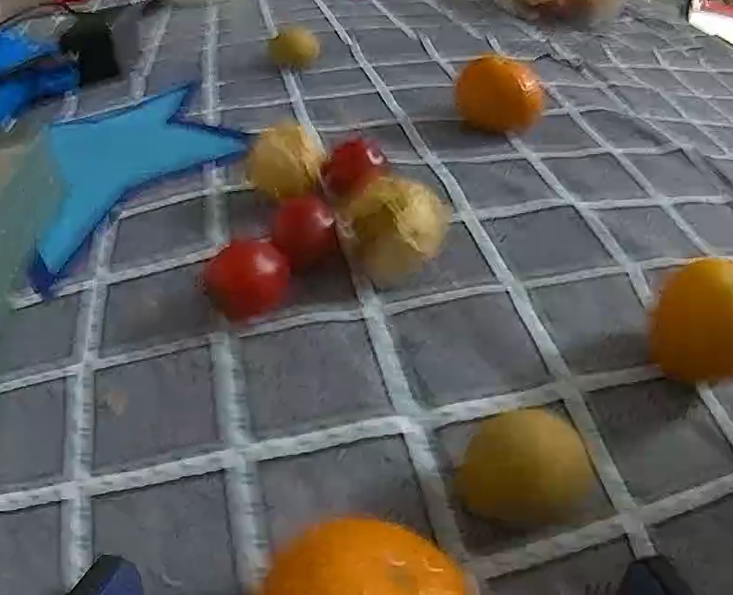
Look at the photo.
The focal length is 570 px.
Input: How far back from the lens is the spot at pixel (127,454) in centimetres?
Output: 12.9
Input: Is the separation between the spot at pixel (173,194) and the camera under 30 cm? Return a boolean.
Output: true
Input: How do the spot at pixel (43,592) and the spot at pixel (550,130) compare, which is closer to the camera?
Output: spot at pixel (43,592)
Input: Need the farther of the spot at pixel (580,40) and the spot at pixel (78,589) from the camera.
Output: spot at pixel (580,40)
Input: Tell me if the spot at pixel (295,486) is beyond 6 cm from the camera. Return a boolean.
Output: true
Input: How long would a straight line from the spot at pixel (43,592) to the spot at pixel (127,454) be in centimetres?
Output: 4.1
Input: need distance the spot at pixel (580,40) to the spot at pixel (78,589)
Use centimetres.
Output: 42.2
